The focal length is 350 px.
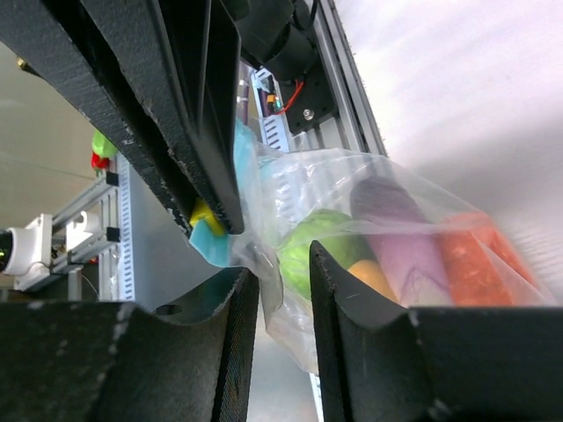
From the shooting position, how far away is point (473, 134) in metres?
0.32

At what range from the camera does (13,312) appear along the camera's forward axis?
0.03m

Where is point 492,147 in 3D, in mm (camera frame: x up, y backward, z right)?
(61, -313, 190)

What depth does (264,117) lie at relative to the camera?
0.49 meters

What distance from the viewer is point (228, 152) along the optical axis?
11.9cm

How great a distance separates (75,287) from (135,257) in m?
0.27

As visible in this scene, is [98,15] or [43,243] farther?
[43,243]

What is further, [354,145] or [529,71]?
[354,145]

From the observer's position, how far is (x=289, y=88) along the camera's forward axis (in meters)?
0.46

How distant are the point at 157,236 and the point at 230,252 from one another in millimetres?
520

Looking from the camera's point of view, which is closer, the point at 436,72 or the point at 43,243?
the point at 436,72

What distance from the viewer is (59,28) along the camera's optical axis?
0.08 m

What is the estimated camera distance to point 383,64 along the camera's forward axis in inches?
15.58

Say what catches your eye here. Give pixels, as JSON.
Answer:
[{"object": "purple eggplant", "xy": [400, 237]}]

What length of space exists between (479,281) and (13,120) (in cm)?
157.3

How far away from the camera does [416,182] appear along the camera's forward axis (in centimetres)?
34.1

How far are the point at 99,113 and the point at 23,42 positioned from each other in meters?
0.02

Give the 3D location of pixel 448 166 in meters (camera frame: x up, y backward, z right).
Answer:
(0.046, -0.333, 0.158)
